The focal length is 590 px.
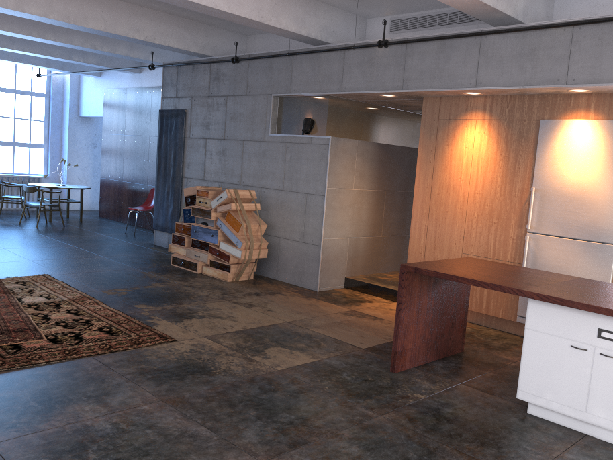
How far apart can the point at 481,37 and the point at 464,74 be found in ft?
1.39

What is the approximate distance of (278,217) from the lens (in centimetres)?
882

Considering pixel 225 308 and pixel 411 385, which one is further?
pixel 225 308

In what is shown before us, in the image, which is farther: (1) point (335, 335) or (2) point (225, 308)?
(2) point (225, 308)

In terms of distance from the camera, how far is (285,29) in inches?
308

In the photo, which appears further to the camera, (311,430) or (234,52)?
(234,52)

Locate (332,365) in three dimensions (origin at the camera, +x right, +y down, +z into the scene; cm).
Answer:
(23, 120, 524)

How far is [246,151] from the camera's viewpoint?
9319 millimetres

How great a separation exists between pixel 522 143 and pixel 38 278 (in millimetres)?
6132

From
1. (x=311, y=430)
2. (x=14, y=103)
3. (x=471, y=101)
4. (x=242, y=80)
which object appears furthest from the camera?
(x=14, y=103)

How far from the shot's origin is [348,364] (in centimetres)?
529

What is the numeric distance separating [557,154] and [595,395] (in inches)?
119

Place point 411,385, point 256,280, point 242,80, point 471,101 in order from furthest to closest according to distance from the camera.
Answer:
point 242,80 > point 256,280 > point 471,101 > point 411,385

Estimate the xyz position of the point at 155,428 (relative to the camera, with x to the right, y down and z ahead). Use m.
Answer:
(-0.96, 1.26, 3.82)

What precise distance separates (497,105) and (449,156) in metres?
0.84

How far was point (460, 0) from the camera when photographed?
19.1 ft

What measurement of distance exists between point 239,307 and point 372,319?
1.57 meters

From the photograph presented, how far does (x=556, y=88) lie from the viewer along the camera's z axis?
5.96 meters

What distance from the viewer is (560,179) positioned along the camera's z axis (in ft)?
20.4

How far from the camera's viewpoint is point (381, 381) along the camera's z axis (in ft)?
16.2

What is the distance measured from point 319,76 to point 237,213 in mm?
2242

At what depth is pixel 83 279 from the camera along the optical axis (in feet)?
26.0

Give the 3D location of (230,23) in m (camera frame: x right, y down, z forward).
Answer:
(-1.27, -3.45, 10.04)
